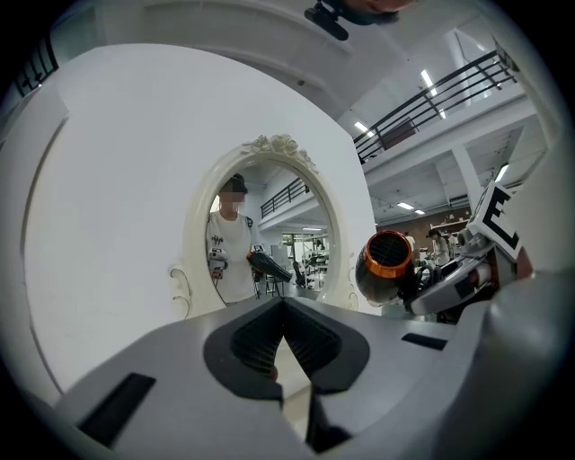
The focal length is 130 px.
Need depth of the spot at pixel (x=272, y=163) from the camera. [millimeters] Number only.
449

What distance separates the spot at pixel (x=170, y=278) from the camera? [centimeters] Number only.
23.9

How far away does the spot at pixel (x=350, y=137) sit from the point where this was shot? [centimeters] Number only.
89.2

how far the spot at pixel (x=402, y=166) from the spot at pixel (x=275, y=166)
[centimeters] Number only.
278.3

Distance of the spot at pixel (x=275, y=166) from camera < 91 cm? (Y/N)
Y

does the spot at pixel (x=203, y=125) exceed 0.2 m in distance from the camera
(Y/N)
Y

